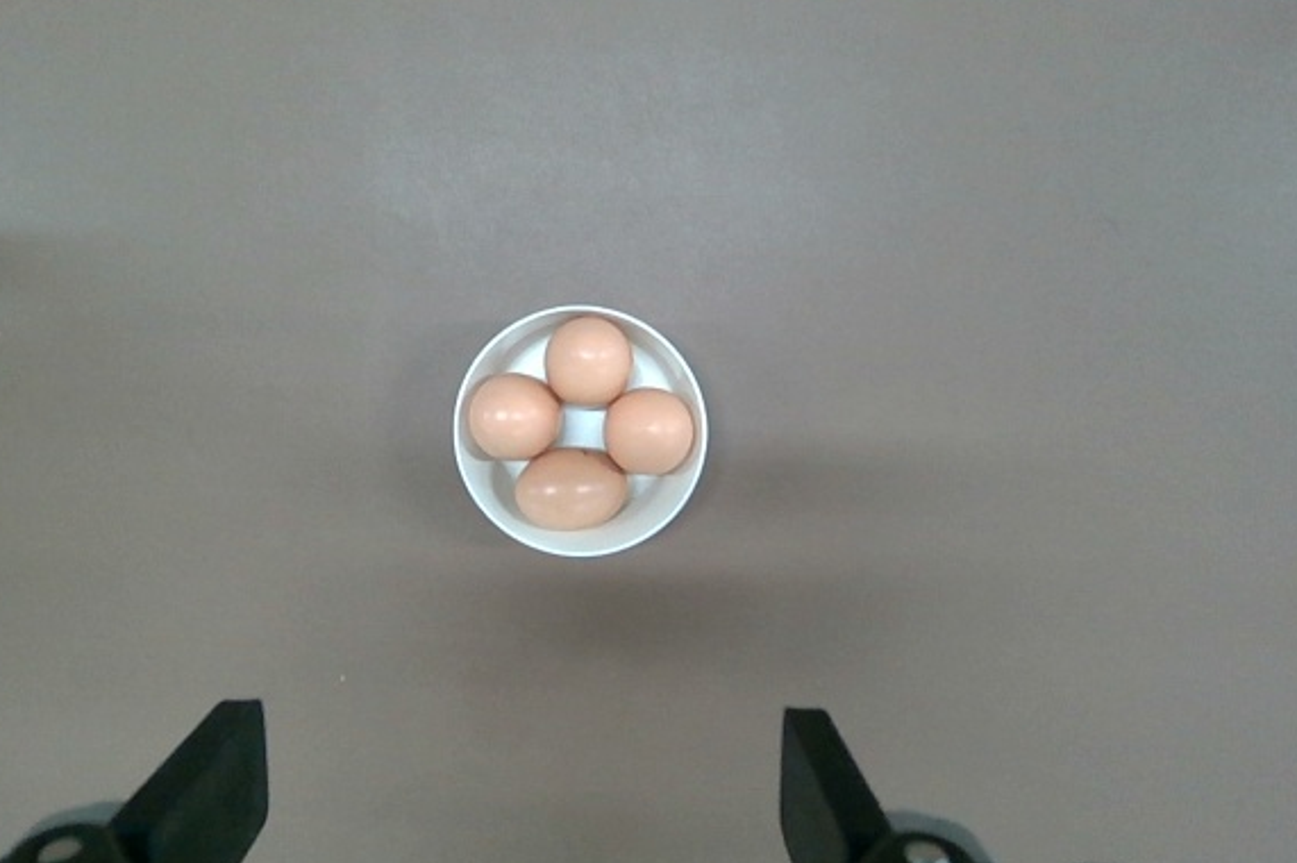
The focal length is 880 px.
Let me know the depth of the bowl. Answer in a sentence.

Relative to the camera, the bowl sits at a depth of 42.9 centimetres.

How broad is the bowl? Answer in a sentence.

To fit around the bowl, the fingers should spread 12.1 centimetres.

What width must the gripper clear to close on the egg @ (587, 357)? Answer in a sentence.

The real width of the egg @ (587, 357) is roughly 4.0 centimetres.

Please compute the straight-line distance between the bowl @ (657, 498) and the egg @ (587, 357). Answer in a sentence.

Measured point to point, the bowl @ (657, 498) and the egg @ (587, 357) are 7.9 centimetres apart.

